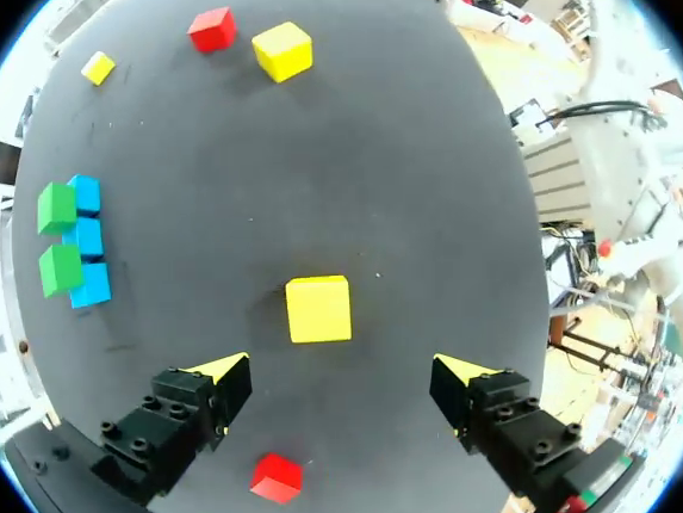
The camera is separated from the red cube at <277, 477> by 12.5 cm.
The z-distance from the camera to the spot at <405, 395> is 15.6 cm.
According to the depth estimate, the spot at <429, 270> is 15.6 cm from the camera.
